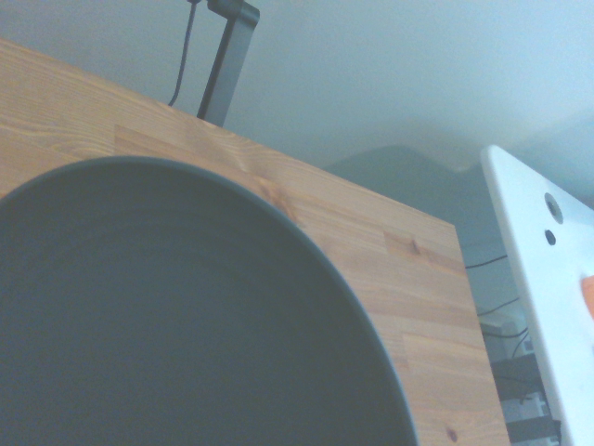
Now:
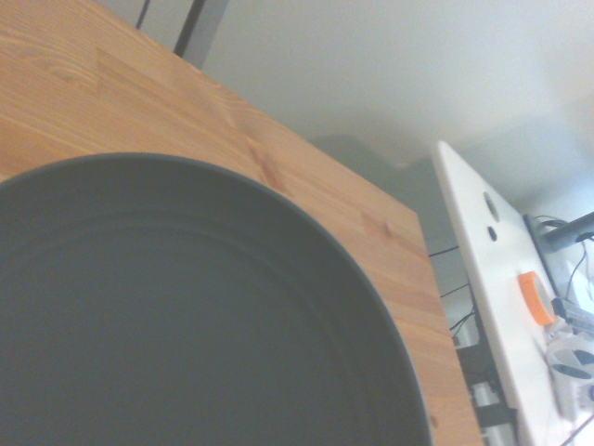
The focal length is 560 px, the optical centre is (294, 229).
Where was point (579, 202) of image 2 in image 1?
out of view
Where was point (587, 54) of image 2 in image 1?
out of view
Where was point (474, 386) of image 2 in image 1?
[529, 397]
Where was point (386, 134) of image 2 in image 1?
[439, 140]
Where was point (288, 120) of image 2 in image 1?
[338, 134]
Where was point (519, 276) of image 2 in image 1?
[582, 280]
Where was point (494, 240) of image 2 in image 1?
[551, 244]
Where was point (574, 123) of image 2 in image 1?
out of view
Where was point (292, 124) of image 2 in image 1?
[343, 137]
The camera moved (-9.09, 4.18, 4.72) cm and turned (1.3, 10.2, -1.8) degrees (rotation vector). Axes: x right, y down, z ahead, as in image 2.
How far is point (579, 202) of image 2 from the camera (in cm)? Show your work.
In image 1: out of view, so can't triangulate
Estimated depth ≈ 149.1 cm
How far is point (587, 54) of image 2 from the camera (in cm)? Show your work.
In image 1: out of view, so can't triangulate
Estimated depth ≈ 98.3 cm
